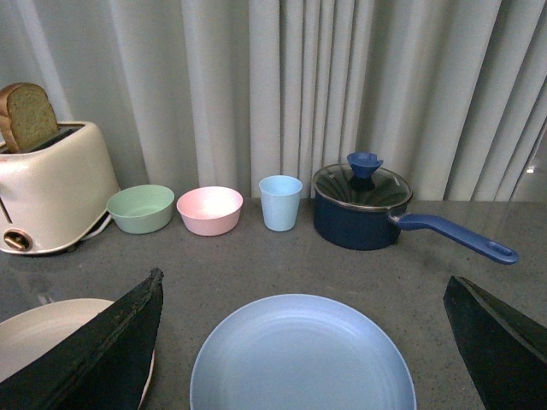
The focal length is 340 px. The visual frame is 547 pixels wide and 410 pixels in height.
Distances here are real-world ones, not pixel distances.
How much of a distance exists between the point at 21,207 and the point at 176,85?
325 mm

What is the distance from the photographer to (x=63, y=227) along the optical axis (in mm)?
523

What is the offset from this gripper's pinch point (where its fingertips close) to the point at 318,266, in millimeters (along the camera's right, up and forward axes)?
(61, -67, 429)

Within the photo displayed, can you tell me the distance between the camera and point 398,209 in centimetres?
53.1

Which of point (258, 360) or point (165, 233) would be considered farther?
point (165, 233)

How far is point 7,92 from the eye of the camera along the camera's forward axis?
478 millimetres

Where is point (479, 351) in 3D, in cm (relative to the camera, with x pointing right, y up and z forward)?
(5.2, -3.6, 8.5)

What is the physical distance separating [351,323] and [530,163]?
1.820 ft

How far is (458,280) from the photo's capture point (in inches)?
3.74

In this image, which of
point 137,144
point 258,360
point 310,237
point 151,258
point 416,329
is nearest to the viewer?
point 258,360

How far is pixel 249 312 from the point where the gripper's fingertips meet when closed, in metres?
0.332

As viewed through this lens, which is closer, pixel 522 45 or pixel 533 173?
pixel 522 45

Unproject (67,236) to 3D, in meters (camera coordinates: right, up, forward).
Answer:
(-0.324, -0.042, 0.530)

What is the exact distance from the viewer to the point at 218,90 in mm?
598

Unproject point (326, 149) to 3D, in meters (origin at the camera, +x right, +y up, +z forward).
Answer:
(0.102, 0.116, 0.656)

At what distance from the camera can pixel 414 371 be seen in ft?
1.239

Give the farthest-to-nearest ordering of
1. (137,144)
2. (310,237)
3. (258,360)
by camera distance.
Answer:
1. (137,144)
2. (310,237)
3. (258,360)

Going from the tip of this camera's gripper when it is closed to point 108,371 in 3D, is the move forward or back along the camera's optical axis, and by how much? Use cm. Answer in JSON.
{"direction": "back", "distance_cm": 2.8}

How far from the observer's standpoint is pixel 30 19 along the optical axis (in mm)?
532

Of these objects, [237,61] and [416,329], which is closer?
[416,329]

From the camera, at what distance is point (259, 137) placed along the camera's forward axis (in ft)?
2.110

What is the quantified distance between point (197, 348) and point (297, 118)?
1.376 ft

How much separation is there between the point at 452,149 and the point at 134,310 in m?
0.700

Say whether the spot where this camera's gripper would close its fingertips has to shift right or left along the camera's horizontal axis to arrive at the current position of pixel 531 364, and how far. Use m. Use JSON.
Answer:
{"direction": "right", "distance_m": 0.046}

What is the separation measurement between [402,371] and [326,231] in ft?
0.887

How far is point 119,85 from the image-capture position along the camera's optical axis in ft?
2.038

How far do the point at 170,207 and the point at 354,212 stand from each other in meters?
0.326
